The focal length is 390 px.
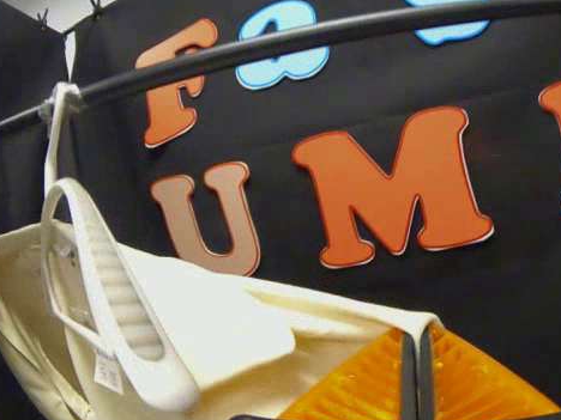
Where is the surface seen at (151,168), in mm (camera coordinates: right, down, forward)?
(-389, -120, 1088)

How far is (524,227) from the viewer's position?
26.62 inches

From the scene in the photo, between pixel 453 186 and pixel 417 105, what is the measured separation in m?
0.215

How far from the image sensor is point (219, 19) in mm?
1007

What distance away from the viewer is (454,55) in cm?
72.6

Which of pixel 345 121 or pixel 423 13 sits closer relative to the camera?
pixel 423 13

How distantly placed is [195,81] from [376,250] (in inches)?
27.78

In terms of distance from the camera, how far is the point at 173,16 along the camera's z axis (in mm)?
1086

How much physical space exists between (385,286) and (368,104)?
465 mm

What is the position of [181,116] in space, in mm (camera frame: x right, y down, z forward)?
(-289, -275, 1022)

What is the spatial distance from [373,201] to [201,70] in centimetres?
61.1

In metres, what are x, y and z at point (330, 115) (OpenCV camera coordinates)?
(0.109, -0.244, 0.843)

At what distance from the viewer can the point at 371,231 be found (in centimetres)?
81.6

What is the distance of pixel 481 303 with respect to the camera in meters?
0.729

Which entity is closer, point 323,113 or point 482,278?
point 482,278

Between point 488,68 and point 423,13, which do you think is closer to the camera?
point 423,13

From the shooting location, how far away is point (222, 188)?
0.975 metres

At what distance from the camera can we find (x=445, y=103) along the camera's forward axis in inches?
28.72

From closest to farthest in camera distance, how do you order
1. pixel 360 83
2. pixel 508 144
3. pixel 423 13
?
pixel 423 13 < pixel 508 144 < pixel 360 83

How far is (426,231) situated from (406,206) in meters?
0.073

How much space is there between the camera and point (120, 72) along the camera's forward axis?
45.65 inches

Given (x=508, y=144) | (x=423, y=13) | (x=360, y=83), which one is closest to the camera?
(x=423, y=13)

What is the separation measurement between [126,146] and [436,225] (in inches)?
36.77
